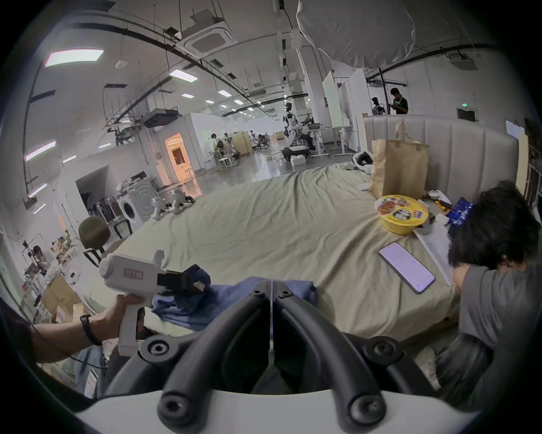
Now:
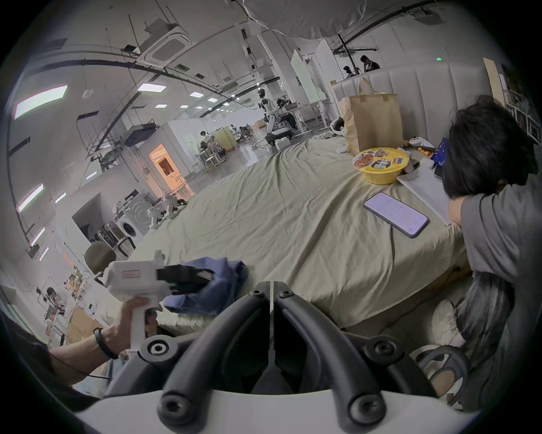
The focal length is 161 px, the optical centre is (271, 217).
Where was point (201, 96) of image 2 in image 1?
[228, 95]
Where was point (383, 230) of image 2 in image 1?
[393, 282]
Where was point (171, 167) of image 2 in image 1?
[184, 158]
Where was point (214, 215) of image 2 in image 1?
[223, 224]
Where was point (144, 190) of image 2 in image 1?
[151, 173]
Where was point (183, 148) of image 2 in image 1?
[199, 142]
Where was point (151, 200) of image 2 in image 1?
[156, 186]
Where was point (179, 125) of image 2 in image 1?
[201, 119]
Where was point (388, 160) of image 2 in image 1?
[409, 212]
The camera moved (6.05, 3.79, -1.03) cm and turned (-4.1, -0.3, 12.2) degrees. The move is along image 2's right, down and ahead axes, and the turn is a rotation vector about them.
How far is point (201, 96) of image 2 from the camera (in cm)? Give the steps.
Match in image 1: (228, 95)
Lens distortion: too large to triangulate
Estimated depth ≈ 551.1 cm
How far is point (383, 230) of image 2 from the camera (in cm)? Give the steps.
Match in image 1: (393, 282)
Lens distortion: too large to triangulate
Estimated depth ≈ 29.1 cm
